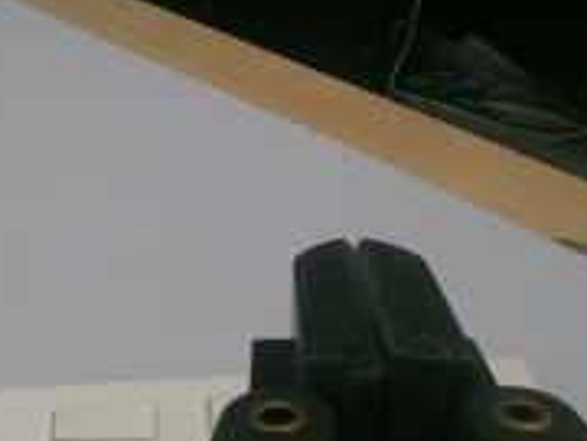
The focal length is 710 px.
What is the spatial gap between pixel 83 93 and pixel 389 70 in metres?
1.62

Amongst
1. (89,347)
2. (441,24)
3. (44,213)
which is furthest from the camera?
(441,24)

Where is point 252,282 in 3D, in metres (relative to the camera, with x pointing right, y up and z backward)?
(-0.017, -0.026, -0.292)

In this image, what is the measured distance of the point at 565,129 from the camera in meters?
1.87

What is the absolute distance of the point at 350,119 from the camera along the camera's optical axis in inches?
17.64

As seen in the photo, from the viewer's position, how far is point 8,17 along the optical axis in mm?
477

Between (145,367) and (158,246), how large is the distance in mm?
69

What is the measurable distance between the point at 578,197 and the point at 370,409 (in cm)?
36.1

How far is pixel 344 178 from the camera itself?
1.187 ft

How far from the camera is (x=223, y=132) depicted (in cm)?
38.7

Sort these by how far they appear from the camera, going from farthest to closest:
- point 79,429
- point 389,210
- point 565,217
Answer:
point 565,217, point 389,210, point 79,429

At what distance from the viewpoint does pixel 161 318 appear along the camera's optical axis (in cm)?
27.1

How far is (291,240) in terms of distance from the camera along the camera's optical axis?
317 millimetres

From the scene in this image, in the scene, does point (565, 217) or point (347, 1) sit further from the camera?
point (347, 1)

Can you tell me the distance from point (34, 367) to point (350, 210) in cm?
16.2

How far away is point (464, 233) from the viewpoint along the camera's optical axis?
33.5cm

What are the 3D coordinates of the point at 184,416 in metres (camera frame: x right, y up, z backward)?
(-0.033, -0.058, -0.207)

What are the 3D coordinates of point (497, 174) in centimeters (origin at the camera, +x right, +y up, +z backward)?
(11.8, 2.6, -41.5)

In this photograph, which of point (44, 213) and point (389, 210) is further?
point (389, 210)

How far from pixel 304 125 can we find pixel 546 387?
0.23m

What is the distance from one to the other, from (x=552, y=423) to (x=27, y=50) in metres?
0.44

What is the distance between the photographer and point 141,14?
55.0cm

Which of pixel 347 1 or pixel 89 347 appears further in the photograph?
pixel 347 1
